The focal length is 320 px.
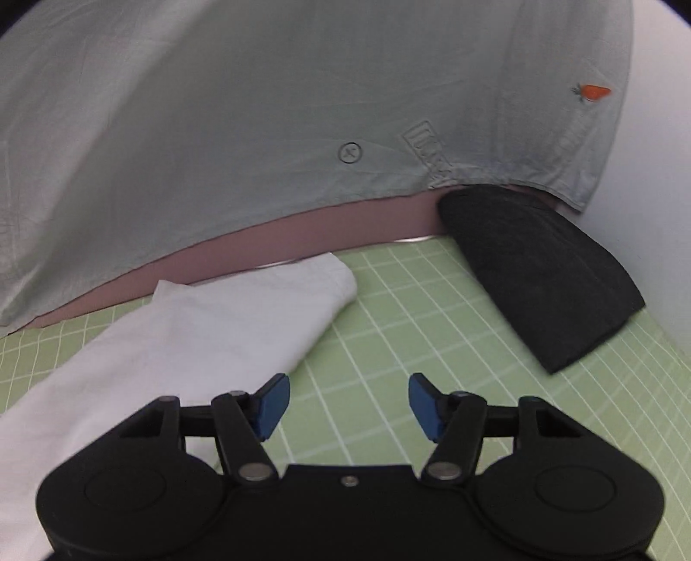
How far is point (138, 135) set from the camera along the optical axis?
0.22m

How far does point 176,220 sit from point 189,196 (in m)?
0.03

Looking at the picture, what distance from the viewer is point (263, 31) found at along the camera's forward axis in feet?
0.68

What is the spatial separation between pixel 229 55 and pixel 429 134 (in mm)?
260

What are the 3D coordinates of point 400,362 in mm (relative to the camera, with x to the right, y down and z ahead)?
(43, 57, 279)

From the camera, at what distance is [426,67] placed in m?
0.29

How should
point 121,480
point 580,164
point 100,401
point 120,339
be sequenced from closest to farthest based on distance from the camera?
point 121,480 → point 100,401 → point 120,339 → point 580,164

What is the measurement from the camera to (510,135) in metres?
0.42

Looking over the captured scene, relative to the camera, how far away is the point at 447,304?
34.1 cm

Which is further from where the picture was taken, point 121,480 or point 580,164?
point 580,164

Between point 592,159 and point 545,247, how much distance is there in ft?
0.76

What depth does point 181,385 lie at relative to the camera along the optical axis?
0.23 m

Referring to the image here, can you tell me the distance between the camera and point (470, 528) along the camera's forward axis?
39mm

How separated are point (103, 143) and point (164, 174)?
0.08 m

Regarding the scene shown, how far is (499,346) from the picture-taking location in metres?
0.30

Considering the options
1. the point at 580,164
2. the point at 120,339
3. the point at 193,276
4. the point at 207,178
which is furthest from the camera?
the point at 580,164

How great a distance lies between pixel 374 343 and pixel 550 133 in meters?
0.46

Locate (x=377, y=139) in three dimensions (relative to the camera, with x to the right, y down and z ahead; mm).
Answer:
(32, -190, 351)

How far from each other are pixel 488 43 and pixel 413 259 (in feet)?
1.03

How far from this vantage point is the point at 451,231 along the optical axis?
415 millimetres

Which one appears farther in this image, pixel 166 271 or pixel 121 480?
pixel 166 271

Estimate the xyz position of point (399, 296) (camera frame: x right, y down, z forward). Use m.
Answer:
(0.053, -0.002, 0.347)
